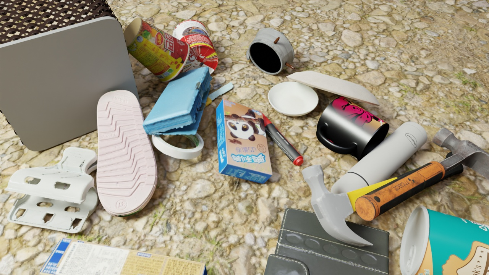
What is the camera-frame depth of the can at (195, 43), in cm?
81.4
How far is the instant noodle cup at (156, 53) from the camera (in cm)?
72.0
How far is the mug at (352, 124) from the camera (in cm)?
63.1
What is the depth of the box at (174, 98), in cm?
68.2
